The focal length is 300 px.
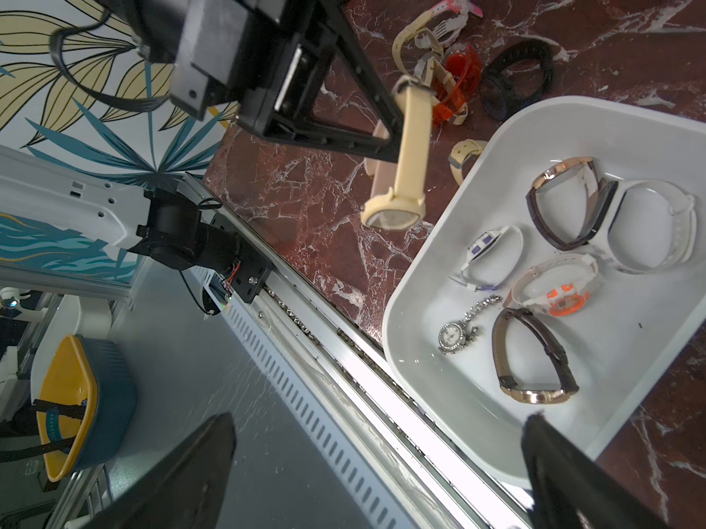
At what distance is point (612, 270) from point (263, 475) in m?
0.43

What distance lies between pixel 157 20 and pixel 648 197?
1.083 feet

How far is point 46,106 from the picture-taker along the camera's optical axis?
0.53 metres

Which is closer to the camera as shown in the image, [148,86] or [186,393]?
[186,393]

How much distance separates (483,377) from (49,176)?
463 mm

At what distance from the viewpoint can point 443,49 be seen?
35.4 cm

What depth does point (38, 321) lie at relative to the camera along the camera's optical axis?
3.253 ft

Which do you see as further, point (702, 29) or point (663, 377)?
point (702, 29)

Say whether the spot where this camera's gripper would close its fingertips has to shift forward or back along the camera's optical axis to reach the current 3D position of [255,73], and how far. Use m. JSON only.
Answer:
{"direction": "forward", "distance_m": 0.039}

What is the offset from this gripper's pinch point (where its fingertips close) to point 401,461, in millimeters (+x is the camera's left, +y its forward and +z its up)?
(-41, 194, -130)

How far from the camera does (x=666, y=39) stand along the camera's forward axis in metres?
0.23

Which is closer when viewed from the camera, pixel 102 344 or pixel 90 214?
pixel 90 214

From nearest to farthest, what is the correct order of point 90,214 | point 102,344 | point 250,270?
point 90,214 → point 250,270 → point 102,344

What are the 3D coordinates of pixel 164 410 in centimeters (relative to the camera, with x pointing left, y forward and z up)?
(31.9, 53.3, -23.1)

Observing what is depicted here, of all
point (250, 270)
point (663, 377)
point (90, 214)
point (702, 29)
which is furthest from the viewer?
point (250, 270)

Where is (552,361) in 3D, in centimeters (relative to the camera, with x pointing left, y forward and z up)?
(-14.5, 20.6, -6.5)

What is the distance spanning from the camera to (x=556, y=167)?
22.8 centimetres

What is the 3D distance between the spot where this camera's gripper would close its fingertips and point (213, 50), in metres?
0.14

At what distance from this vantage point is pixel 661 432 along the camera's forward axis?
193 mm

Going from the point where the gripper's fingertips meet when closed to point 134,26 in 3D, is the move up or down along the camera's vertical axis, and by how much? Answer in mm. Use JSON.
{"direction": "up", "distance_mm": 150}

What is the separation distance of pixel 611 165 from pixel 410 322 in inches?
8.19

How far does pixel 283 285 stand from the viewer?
17.33 inches

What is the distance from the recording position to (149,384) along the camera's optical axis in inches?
22.85

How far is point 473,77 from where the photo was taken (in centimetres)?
29.9

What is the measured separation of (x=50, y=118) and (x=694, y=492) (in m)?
0.90

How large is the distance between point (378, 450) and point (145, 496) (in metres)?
0.28

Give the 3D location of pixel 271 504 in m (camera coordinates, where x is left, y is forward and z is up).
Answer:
(0.095, 0.363, -0.265)
